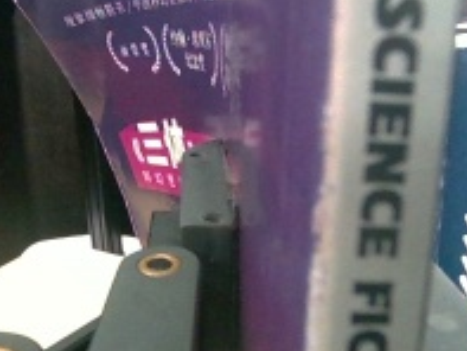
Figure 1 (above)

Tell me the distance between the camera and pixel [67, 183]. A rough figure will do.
Pixel [67, 183] is at a depth of 169 centimetres.
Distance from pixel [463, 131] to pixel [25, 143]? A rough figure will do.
distance from pixel [25, 143] to pixel [463, 131] is roughly 140 centimetres
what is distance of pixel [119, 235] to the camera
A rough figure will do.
Pixel [119, 235] is at a depth of 176 centimetres.
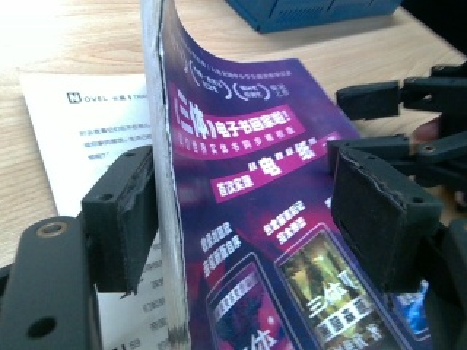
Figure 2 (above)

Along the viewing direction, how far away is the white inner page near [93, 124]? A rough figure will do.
The photo places the white inner page near [93, 124] at a depth of 15 centimetres.
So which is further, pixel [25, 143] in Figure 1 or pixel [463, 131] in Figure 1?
When pixel [25, 143] in Figure 1 and pixel [463, 131] in Figure 1 are compared by camera distance, the farther is pixel [25, 143] in Figure 1.
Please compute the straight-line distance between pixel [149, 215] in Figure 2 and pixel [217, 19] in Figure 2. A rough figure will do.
As the crow flies, pixel [149, 215] in Figure 2 to pixel [217, 19] in Figure 2 is 21 centimetres.
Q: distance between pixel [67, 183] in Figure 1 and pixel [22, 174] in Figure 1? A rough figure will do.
The distance from pixel [67, 183] in Figure 1 to pixel [22, 174] in Figure 1 is 17 centimetres.
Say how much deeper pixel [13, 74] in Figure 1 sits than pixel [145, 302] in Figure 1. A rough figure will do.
The depth offset of pixel [13, 74] in Figure 1 relative to pixel [145, 302] in Figure 1 is 140 centimetres.
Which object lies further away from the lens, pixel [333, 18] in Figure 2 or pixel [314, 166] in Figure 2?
Between pixel [333, 18] in Figure 2 and pixel [314, 166] in Figure 2, the more distant from the lens is pixel [333, 18] in Figure 2.
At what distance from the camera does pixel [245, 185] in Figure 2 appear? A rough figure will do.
Pixel [245, 185] in Figure 2 sits 15 centimetres from the camera.
